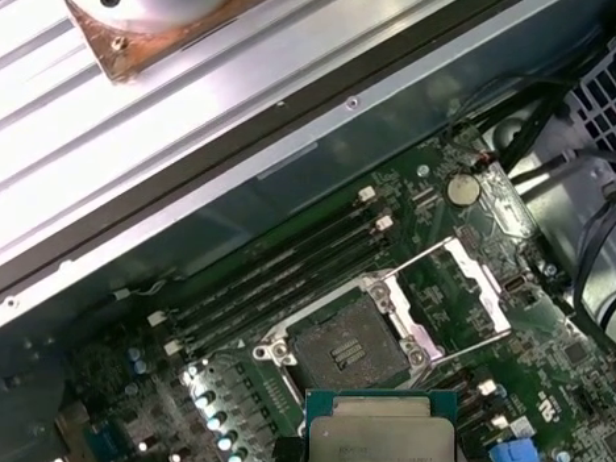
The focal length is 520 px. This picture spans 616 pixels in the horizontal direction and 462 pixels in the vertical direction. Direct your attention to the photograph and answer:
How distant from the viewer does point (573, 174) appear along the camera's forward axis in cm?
33.3

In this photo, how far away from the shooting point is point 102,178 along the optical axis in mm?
367

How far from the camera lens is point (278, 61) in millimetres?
366

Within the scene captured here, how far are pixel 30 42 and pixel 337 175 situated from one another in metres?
0.25

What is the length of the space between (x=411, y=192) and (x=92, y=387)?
234mm

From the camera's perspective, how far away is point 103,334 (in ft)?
1.10

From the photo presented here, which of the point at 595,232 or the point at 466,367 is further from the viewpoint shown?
the point at 466,367

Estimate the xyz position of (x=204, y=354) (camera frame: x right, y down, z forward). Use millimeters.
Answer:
(-64, 77, 327)

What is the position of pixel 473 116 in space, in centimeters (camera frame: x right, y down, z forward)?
(11.1, -7.7, 34.5)

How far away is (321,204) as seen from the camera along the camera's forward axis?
330mm

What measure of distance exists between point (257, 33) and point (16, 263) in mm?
244

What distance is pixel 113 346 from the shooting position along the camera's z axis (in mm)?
334

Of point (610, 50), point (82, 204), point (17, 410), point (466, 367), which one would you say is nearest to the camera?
point (17, 410)

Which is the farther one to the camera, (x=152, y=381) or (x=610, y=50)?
(x=152, y=381)

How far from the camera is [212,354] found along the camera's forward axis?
327 millimetres

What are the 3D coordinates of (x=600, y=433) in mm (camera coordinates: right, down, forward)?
(179, 124, 300)

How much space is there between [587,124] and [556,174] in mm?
36

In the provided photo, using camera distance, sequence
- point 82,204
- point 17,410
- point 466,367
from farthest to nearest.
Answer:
1. point 82,204
2. point 466,367
3. point 17,410

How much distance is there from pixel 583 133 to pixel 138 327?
1.027 feet

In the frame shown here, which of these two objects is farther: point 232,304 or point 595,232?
point 232,304

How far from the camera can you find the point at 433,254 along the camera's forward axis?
322 millimetres

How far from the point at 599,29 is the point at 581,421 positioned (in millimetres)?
236

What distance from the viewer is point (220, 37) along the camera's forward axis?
37.2cm
